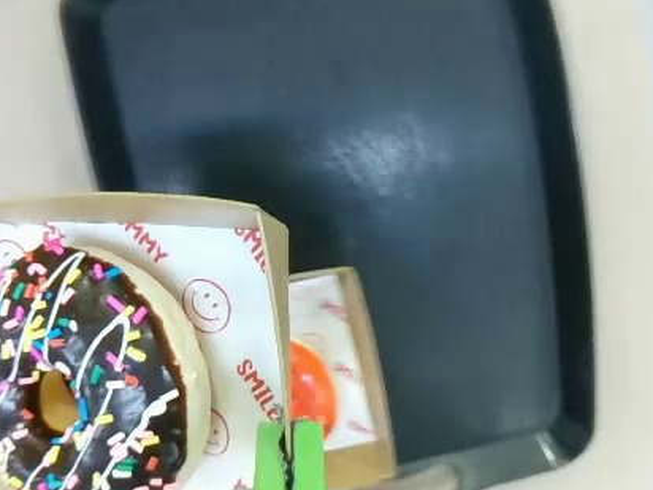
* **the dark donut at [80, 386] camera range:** 14.6 centimetres
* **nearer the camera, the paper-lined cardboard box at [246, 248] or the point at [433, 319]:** the paper-lined cardboard box at [246, 248]
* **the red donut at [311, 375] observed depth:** 33.8 centimetres
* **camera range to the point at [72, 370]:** 14.7 centimetres
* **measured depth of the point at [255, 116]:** 34.0 centimetres
